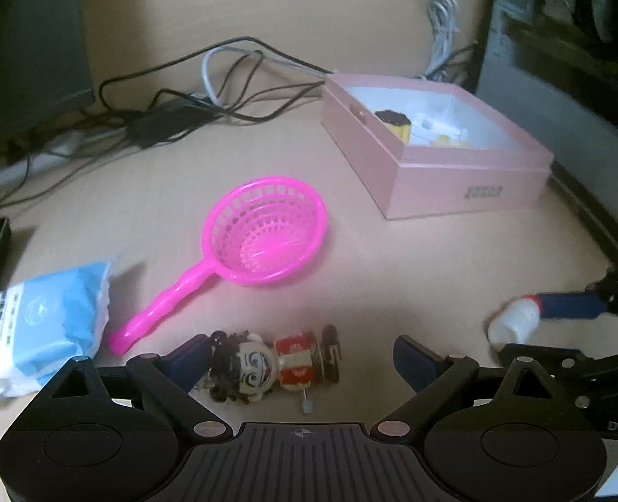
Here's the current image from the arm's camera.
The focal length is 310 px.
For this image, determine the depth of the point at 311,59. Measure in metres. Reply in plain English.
About 0.373 metres from the camera.

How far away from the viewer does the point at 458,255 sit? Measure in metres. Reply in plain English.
It's roughly 0.205 metres from the lens.

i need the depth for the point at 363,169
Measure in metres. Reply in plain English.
The point at 363,169 sits about 0.252 metres away.

